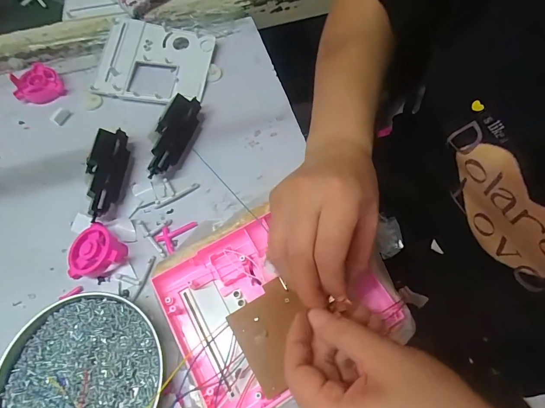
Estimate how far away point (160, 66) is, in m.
0.427
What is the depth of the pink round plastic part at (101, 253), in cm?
32.9
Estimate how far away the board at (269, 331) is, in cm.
27.1
